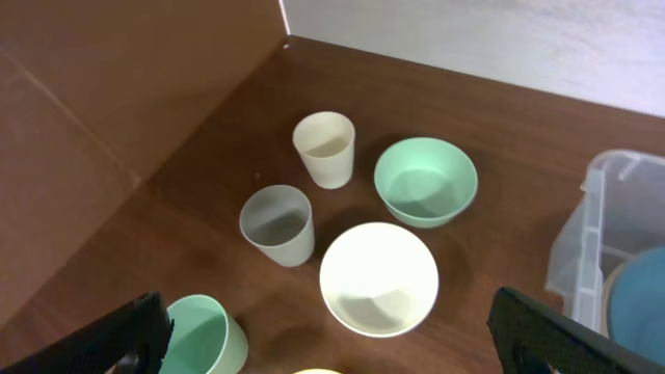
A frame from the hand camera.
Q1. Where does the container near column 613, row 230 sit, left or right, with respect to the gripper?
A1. Right

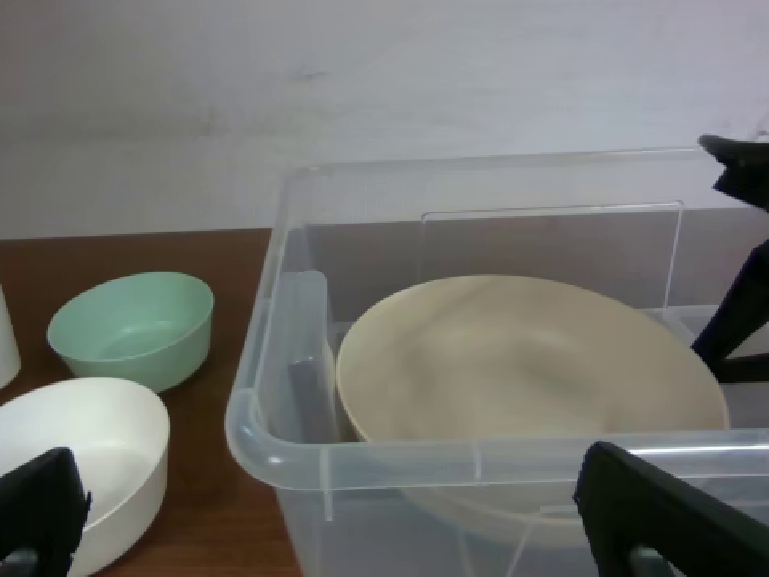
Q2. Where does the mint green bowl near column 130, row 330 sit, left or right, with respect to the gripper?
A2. Left

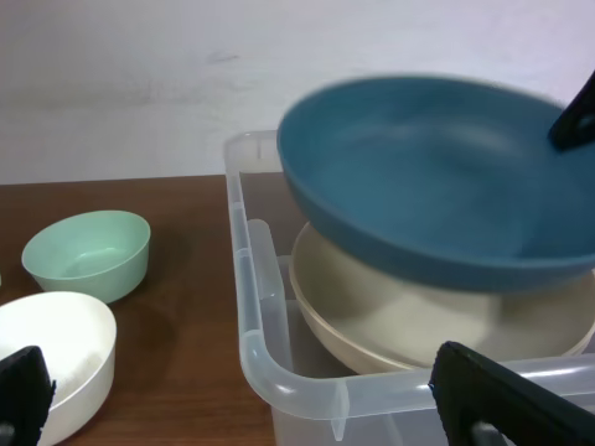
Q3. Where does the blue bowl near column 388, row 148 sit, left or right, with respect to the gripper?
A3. Right

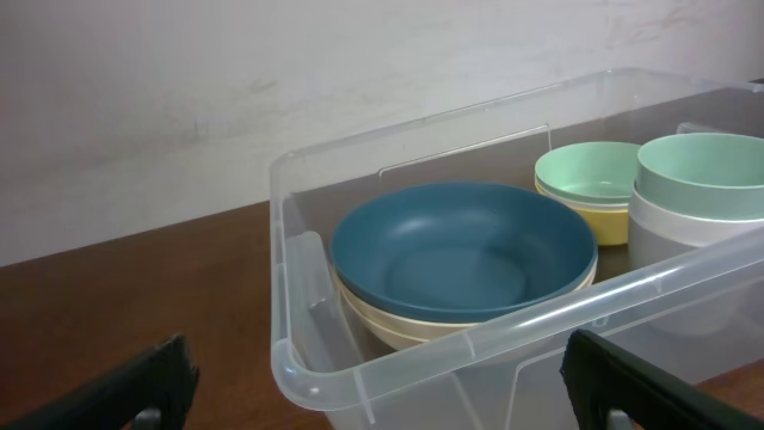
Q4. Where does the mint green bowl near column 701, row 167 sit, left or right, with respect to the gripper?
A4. Right

